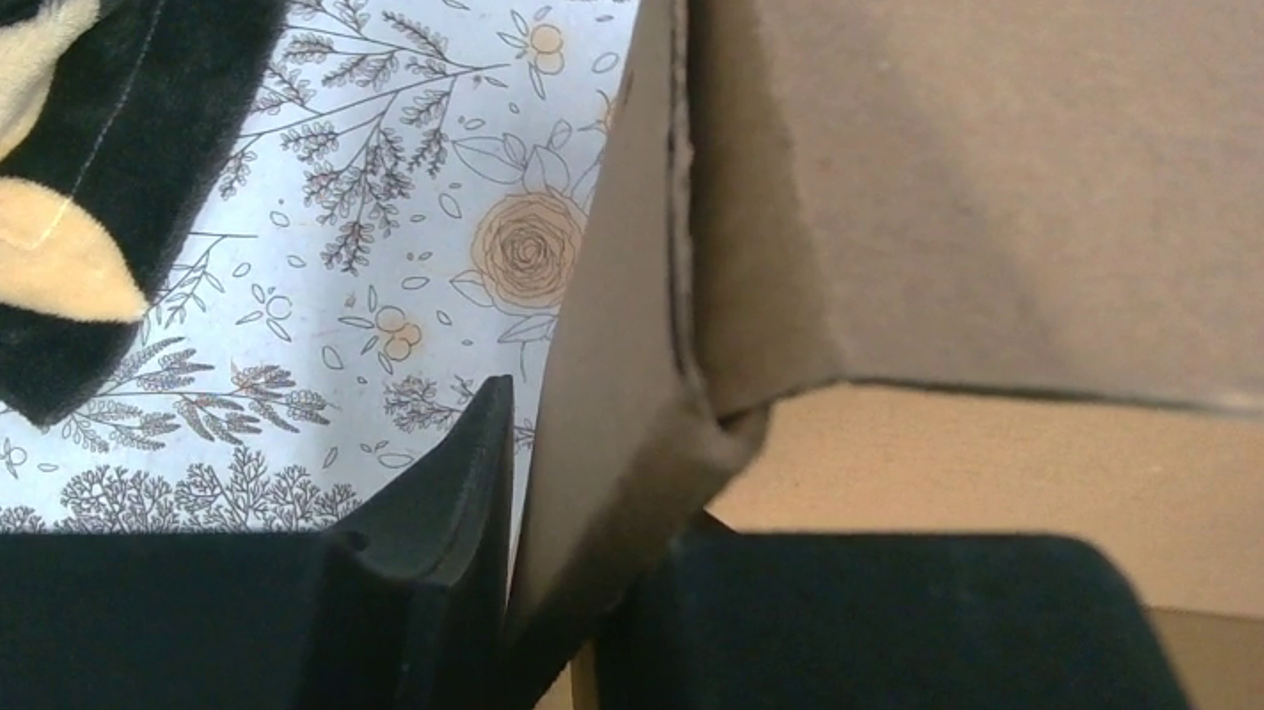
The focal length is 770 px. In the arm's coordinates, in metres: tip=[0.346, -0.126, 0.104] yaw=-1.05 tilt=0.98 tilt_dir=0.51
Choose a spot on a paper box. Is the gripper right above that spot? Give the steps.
Paper box: pixel (952, 176)
Spot straight below the gripper: (541, 390)
Gap right in the image ≈ 0.033 m
Gap up in the image ≈ 0.019 m
Image right, in the arm's axes = (cos(yaw), sin(yaw)) = (cos(-1.05), sin(-1.05)) = (0.498, -0.867)
Image up, in the arm's axes = (-sin(yaw), cos(yaw)) = (0.867, 0.498)
Move = gap right × image right + gap up × image up = 0.033 × (0.498, -0.867) + 0.019 × (0.867, 0.498) = (0.033, -0.019) m
New position = tip + move = (0.346, -0.126) + (0.033, -0.019) = (0.379, -0.145) m
Distance to move = √(0.033² + (-0.019)²) = 0.038 m
Lined up (within 0.02 m)? 0.038 ≥ 0.02, so no
